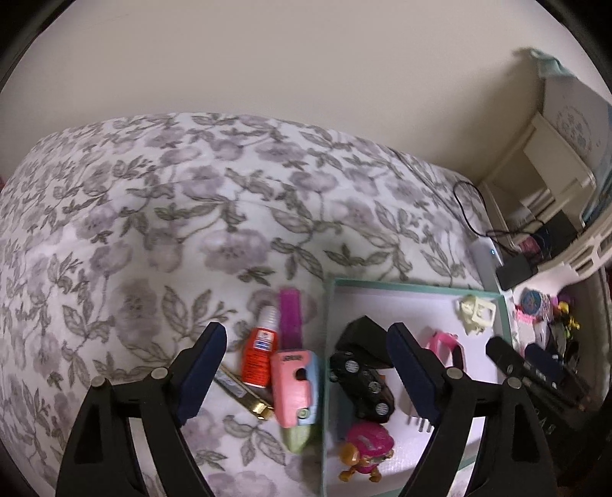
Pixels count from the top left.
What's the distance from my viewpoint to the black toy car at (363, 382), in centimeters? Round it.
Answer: Its depth is about 16cm.
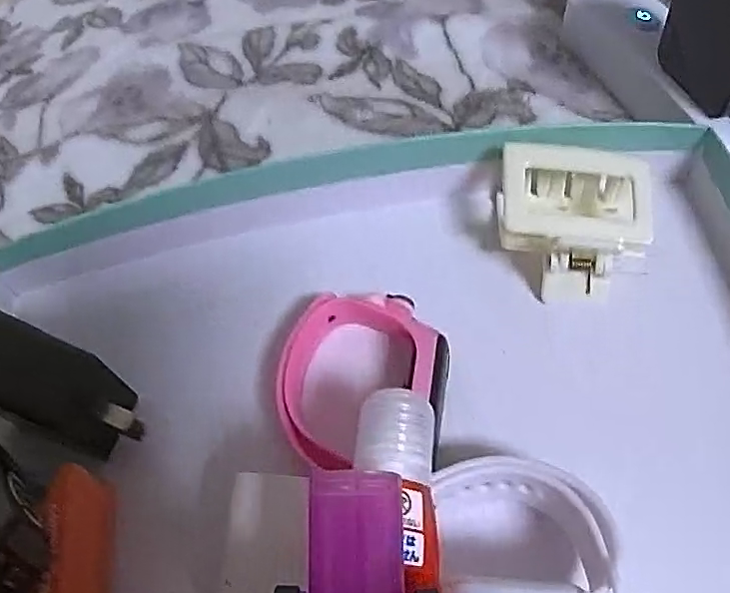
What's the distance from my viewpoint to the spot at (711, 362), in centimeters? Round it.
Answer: Its depth is about 18cm.
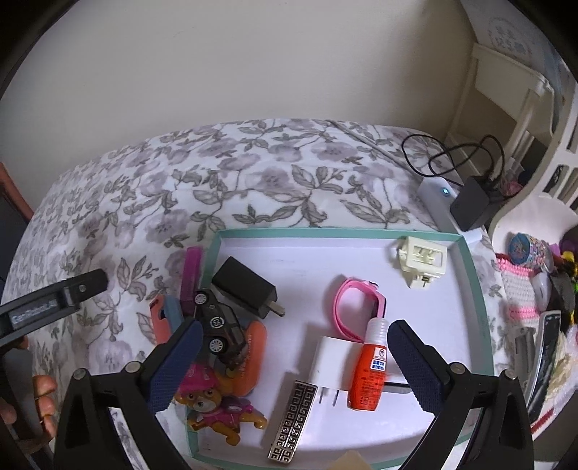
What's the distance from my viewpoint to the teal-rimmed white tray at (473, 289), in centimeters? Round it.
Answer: Its depth is about 19cm.
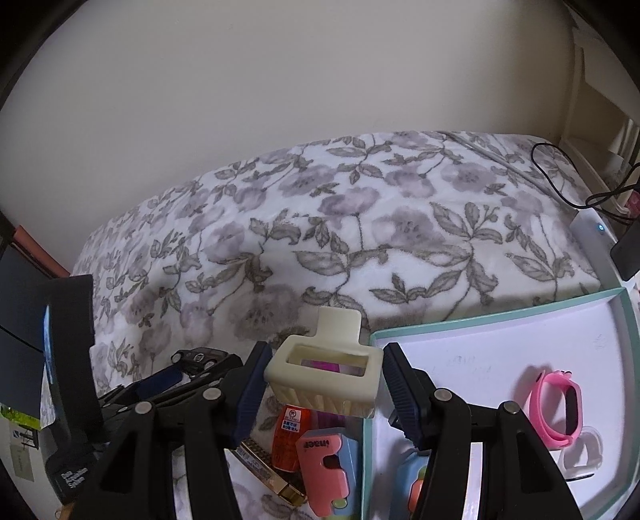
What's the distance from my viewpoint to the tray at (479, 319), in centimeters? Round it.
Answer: Its depth is about 15cm.
